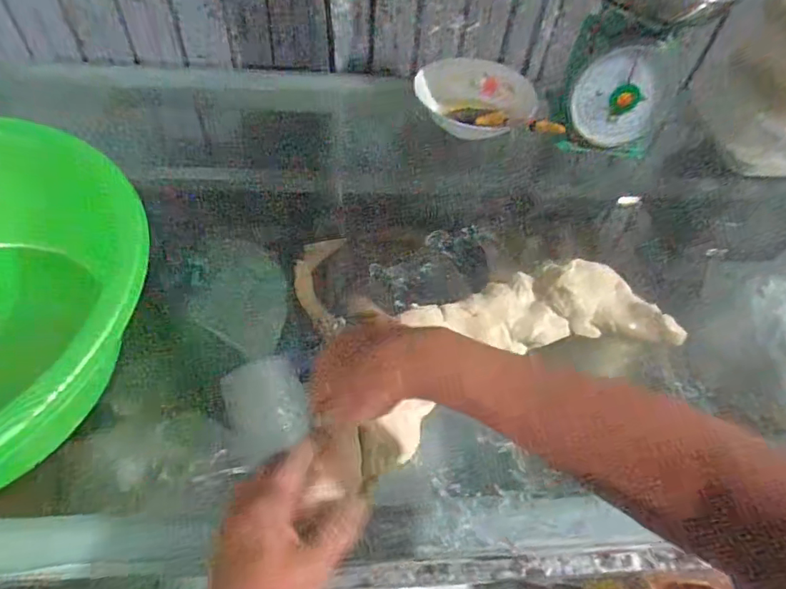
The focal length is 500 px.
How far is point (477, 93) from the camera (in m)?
0.681
